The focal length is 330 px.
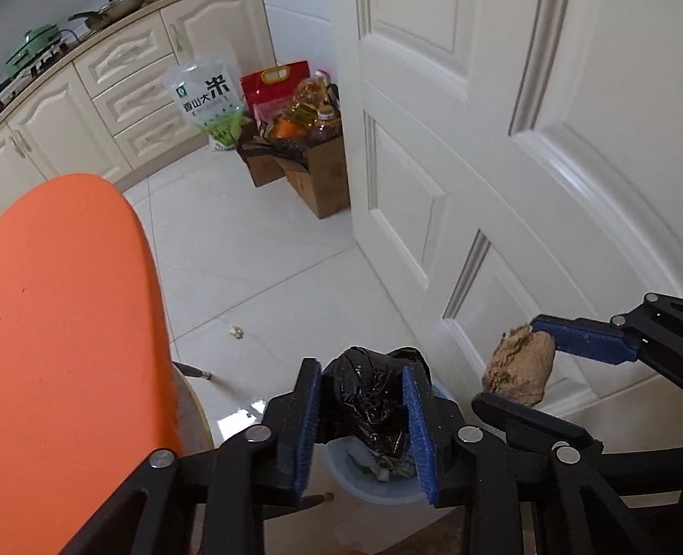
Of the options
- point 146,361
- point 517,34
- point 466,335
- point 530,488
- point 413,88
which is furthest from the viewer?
point 466,335

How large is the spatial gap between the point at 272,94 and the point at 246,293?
71.3cm

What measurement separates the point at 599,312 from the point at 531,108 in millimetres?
192

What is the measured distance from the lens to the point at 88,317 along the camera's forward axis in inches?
6.62

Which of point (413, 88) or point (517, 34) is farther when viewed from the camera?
point (413, 88)

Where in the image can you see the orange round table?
(54,341)

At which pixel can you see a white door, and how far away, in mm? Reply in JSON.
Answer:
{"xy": [543, 129], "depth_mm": 229}

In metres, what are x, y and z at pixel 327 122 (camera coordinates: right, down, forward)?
(-0.044, -0.460, 0.929)

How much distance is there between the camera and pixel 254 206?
1.254m

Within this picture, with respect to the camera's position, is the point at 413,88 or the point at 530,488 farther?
the point at 413,88

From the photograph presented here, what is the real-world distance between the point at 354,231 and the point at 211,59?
3.234 ft

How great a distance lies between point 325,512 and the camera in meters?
0.683

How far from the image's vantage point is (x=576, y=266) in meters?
0.254

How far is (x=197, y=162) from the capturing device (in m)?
1.474

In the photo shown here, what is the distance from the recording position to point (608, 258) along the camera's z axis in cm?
21.0

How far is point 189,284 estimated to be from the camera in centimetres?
108.8

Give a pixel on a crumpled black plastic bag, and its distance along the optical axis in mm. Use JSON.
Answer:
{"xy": [365, 408], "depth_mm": 115}

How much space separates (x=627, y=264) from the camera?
191 millimetres

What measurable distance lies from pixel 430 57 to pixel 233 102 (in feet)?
4.093

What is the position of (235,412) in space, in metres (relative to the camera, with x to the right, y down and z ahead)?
(-0.293, 0.368, 0.843)

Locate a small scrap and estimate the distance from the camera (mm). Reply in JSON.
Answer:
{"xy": [238, 332], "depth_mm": 977}
